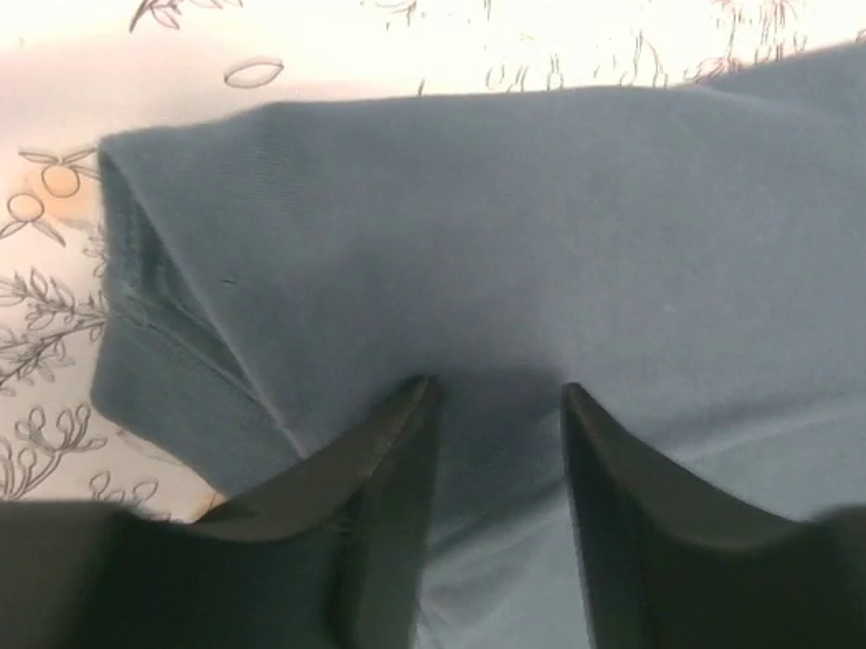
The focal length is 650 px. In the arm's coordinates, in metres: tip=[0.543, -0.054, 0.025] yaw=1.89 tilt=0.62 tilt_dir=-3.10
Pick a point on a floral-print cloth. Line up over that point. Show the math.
Floral-print cloth: at (144, 18)
Where the gripper would land: (494, 392)
Offset right in the picture ~ -0.066 m
Offset up in the picture ~ 0.079 m
Picture right, in the arm's axes = (cos(yaw), sin(yaw)) = (cos(1.89), sin(1.89)) = (-0.314, 0.949)
Picture up, in the arm's axes = (-sin(yaw), cos(yaw)) = (-0.949, -0.314)
Move = offset right * picture right + offset up * picture up = -0.066 * (-0.314, 0.949) + 0.079 * (-0.949, -0.314) = (-0.054, -0.087) m
Goal = tip + move = (0.543, -0.054) + (-0.054, -0.087) = (0.489, -0.141) m
Distance to move = sqrt((-0.054)**2 + (-0.087)**2) = 0.102 m
Already lined up (within 0.02 m)? 0.102 >= 0.02, so no
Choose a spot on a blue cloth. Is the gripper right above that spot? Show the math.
Blue cloth: at (780, 260)
Where the gripper would land: (494, 392)
Offset right in the picture ~ 0.069 m
Offset up in the picture ~ 0.029 m
Picture right, in the arm's axes = (cos(yaw), sin(yaw)) = (cos(1.89), sin(1.89)) = (-0.314, 0.949)
Picture up, in the arm's axes = (-sin(yaw), cos(yaw)) = (-0.949, -0.314)
Move = offset right * picture right + offset up * picture up = 0.069 * (-0.314, 0.949) + 0.029 * (-0.949, -0.314) = (-0.049, 0.056) m
Goal = tip + move = (0.543, -0.054) + (-0.049, 0.056) = (0.494, 0.002) m
Distance to move = sqrt((-0.049)**2 + 0.056**2) = 0.074 m
Lined up (within 0.02 m)? 0.074 >= 0.02, so no
